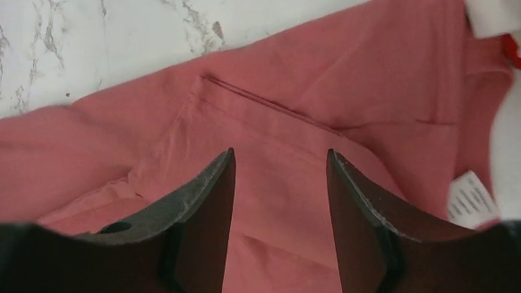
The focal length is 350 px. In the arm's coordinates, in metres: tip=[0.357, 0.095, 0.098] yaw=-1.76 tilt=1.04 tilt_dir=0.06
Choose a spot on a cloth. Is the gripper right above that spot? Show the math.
Cloth: at (387, 81)
Where the gripper would land: (321, 158)
Offset right in the picture ≈ 0.039 m
Offset up in the picture ≈ 0.042 m
Picture right, in the arm's axes = (cos(yaw), sin(yaw)) = (cos(-1.76), sin(-1.76)) = (-0.188, -0.982)
Picture up, in the arm's axes = (-sin(yaw), cos(yaw)) = (0.982, -0.188)
Move = offset right * picture right + offset up * picture up = 0.039 * (-0.188, -0.982) + 0.042 * (0.982, -0.188) = (0.034, -0.046) m
Goal = tip + move = (0.357, 0.095) + (0.034, -0.046) = (0.391, 0.049) m
Length of the move = sqrt(0.034^2 + (-0.046)^2) = 0.057 m
Lined up (within 0.02 m)? 0.057 >= 0.02, so no
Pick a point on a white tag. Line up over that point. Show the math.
White tag: at (472, 207)
Where the gripper would land: (321, 158)
Offset right in the picture ≈ 0.080 m
Offset up in the picture ≈ -0.028 m
Picture right, in the arm's axes = (cos(yaw), sin(yaw)) = (cos(-1.76), sin(-1.76)) = (-0.188, -0.982)
Picture up, in the arm's axes = (-sin(yaw), cos(yaw)) = (0.982, -0.188)
Move = offset right * picture right + offset up * picture up = 0.080 * (-0.188, -0.982) + (-0.028) * (0.982, -0.188) = (-0.043, -0.073) m
Goal = tip + move = (0.357, 0.095) + (-0.043, -0.073) = (0.314, 0.022) m
Length of the move = sqrt((-0.043)^2 + (-0.073)^2) = 0.085 m
Lined up before moving (within 0.02 m)? 0.085 >= 0.02, so no
